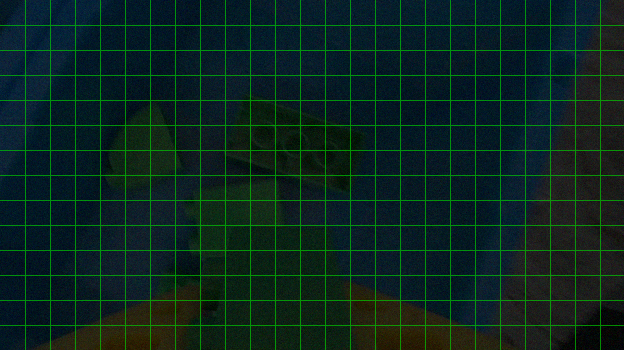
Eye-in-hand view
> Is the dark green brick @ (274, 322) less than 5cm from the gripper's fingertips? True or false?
True
